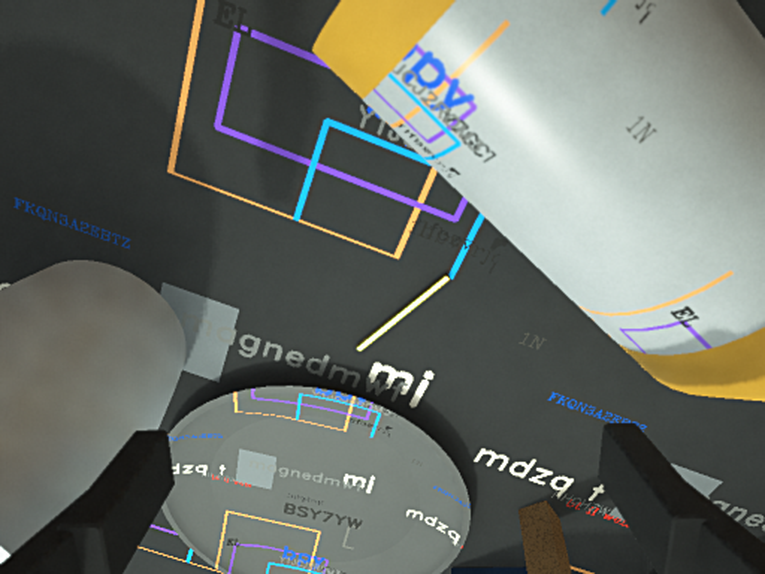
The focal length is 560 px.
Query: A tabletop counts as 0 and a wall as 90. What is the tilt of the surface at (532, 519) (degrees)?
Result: 90 degrees.
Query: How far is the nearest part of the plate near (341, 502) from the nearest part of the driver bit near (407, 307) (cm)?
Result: 1.8 cm.
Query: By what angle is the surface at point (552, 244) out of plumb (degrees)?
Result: 46 degrees.
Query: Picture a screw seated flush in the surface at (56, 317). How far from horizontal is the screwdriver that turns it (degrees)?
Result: 5 degrees.
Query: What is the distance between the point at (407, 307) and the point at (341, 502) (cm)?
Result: 11.2 cm.
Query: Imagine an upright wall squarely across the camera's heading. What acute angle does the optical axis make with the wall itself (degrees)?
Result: 30 degrees.
